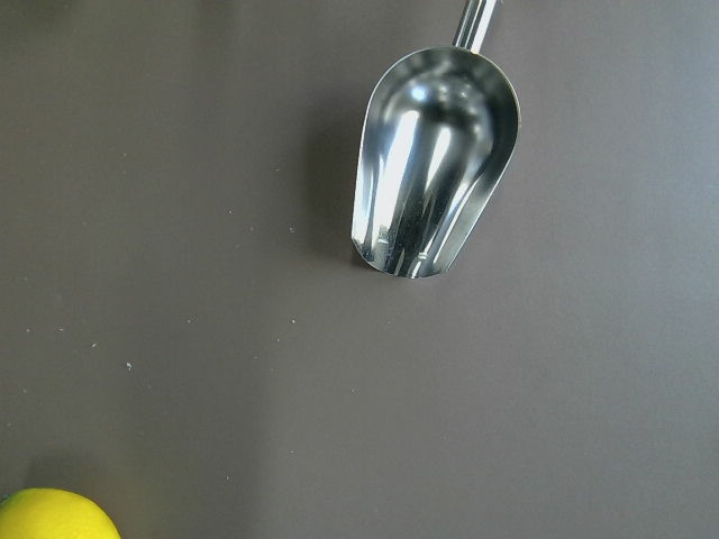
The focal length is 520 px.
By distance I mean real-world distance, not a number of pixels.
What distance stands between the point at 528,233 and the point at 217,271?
217 millimetres

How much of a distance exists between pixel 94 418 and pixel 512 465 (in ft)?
0.925

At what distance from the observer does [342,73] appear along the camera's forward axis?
368mm

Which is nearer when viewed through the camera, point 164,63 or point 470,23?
point 470,23

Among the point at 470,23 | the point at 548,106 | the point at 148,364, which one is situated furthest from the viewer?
the point at 548,106

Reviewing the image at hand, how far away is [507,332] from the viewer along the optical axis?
0.359 metres

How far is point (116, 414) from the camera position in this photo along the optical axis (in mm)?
345

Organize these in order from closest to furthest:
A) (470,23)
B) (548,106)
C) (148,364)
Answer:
(470,23) → (148,364) → (548,106)

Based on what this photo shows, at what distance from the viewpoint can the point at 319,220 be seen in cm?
35.9

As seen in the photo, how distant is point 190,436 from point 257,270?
11.9cm

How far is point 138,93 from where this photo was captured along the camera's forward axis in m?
0.361

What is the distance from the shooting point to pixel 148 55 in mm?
363

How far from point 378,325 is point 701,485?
24.9 cm

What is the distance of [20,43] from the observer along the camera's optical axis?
0.361 meters

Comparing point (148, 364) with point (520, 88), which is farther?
point (520, 88)

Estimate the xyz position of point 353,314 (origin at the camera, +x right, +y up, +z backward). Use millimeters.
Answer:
(-5, -32, -356)

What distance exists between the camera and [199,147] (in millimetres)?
360

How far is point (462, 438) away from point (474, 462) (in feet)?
0.058

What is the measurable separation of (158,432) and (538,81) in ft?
1.177

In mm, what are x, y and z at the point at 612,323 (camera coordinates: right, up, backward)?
(175, -39, -362)

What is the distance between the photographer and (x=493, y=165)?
1.115 feet

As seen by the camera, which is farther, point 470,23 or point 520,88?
point 520,88

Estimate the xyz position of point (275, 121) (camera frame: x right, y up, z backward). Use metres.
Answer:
(-0.059, 0.102, -0.363)
